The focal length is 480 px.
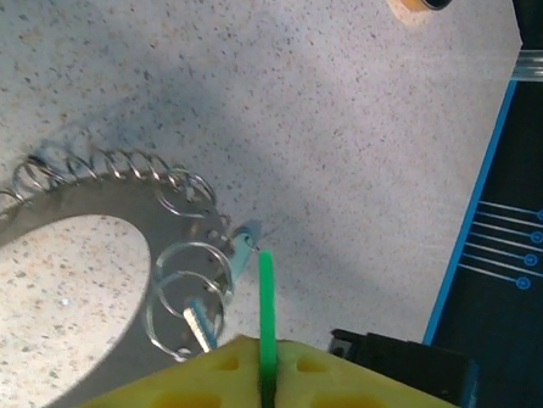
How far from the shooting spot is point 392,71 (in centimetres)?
46.1

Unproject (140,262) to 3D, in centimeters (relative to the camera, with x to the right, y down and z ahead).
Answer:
(-7.7, 3.4, 27.7)

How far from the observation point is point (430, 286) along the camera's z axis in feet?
2.17

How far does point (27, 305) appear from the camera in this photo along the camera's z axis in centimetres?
23.0

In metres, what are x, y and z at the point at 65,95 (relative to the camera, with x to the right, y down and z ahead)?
(-0.099, -0.052, 0.222)

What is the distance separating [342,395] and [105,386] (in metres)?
0.24

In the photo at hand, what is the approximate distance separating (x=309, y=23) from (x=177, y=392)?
325 millimetres

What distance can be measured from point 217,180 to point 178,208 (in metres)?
0.04

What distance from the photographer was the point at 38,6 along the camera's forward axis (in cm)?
20.5

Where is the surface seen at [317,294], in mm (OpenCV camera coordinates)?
(41, 82, 436)

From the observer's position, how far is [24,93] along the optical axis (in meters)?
0.21

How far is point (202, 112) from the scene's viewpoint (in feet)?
0.95

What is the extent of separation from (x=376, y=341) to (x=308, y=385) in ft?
0.39

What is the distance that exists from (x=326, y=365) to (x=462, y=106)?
61.4 cm

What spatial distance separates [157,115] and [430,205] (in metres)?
0.43

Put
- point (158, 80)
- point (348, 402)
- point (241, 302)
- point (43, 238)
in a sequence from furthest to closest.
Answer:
1. point (241, 302)
2. point (158, 80)
3. point (43, 238)
4. point (348, 402)

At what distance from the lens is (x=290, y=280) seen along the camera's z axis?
0.40 metres

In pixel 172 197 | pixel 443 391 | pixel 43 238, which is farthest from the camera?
pixel 172 197

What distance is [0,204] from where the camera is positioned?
0.689 feet

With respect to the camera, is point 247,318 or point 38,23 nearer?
point 38,23

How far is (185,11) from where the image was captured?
26.4cm

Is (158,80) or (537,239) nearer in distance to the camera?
(158,80)
